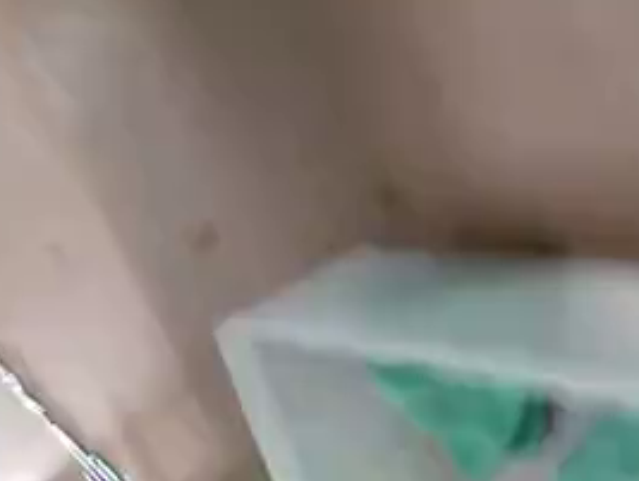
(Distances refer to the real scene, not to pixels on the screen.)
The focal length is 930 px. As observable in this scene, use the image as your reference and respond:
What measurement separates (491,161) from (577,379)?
0.131m

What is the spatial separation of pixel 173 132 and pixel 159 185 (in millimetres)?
51

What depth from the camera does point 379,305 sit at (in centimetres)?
42.5

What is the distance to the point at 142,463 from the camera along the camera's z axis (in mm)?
886

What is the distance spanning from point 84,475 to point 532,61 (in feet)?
2.560

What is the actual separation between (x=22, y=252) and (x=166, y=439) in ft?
0.651

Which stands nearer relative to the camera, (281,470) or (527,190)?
(527,190)

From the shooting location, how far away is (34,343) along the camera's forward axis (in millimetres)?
897

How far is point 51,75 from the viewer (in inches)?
24.84

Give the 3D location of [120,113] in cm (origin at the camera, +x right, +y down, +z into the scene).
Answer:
(-12.1, -7.6, 60.2)

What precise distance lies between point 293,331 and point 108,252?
0.317 meters

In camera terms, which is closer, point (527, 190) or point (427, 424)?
point (527, 190)

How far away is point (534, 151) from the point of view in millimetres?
405

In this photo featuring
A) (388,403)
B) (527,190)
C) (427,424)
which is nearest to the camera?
(527,190)

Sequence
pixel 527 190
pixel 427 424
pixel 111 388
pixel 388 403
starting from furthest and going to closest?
1. pixel 111 388
2. pixel 388 403
3. pixel 427 424
4. pixel 527 190

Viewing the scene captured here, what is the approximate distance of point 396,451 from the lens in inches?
19.96

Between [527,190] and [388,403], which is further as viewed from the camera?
[388,403]

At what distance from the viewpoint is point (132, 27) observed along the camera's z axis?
0.548 m

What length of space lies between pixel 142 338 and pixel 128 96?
8.98 inches

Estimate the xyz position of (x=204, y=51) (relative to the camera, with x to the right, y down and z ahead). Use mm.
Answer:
(-59, -98, 518)

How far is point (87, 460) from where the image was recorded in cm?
97.9

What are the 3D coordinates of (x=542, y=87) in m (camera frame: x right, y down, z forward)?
(0.092, -0.062, 0.388)

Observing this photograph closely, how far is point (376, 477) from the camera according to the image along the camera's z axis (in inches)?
19.78
